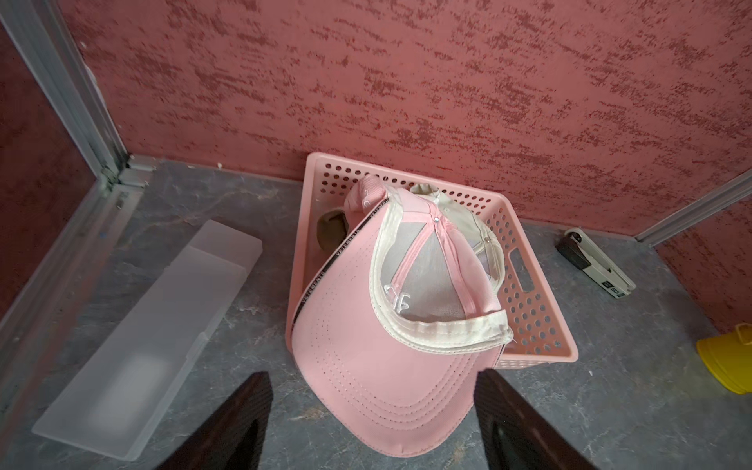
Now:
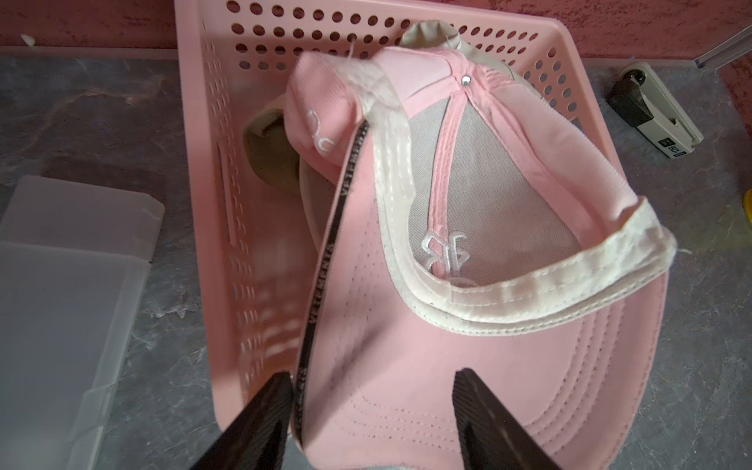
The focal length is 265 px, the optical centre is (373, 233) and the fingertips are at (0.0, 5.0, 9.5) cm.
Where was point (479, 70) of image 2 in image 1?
[444, 218]
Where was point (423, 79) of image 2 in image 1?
[415, 207]
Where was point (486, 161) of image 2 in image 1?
[434, 264]
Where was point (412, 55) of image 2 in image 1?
[412, 195]
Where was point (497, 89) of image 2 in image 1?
[449, 231]
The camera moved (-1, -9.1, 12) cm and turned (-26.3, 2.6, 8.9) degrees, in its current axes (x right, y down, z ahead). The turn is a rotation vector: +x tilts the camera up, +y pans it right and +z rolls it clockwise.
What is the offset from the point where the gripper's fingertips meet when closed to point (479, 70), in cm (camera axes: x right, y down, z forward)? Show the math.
Same point in image 1: (444, 218)
Lens distortion: small
With the camera's turn undone = (444, 218) rotated by (26.3, -2.6, -8.9) degrees = (427, 72)
Shift in x = 427 - 479 = -52 px
Pixels from centre = 427 - 373 = 54 px
Depth = (focal length × move right - pixels from centre × move ahead) / shift = (265 × (-1) - 54 × 12) / (-52) = (-265 - 648) / (-52) = -913 / (-52) = 17.6 cm
Right of the camera ≈ 7.1 cm
Down from the camera ≈ -10.2 cm
From the fingertips = (right, down, depth) - fingertips = (7.1, -10.2, 17.6) - (0.0, 5.0, 9.5) = (7.1, -15.2, 8.1) cm
Would closing now pinch that exact spot? no
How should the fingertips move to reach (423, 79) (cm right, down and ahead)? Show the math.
Same point in image 1: (415, 207)
Lens distortion: small
With the camera's turn undone = (415, 207) rotated by (26.3, -2.6, -8.9) degrees = (393, 62)
Shift in x = 393 - 423 = -30 px
Pixels from centre = 393 - 373 = 20 px
Depth = (focal length × move right - pixels from centre × move ahead) / shift = (265 × (-1) - 20 × 12) / (-30) = (-265 - 240) / (-30) = -505 / (-30) = 16.8 cm
Right of the camera ≈ 3.2 cm
Down from the camera ≈ -9.2 cm
From the fingertips = (right, down, depth) - fingertips = (3.2, -9.2, 16.8) - (0.0, 5.0, 9.5) = (3.2, -14.2, 7.3) cm
Would closing now pinch that exact spot? no
